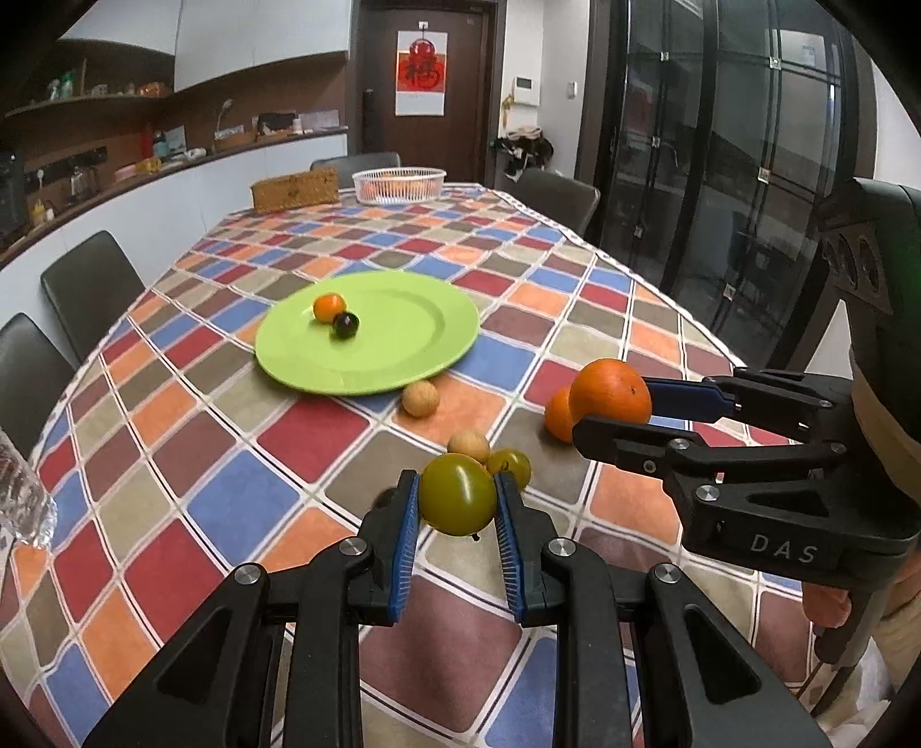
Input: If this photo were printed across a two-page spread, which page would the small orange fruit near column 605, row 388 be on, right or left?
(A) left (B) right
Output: B
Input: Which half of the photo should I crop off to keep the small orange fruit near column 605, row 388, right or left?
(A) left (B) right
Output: A
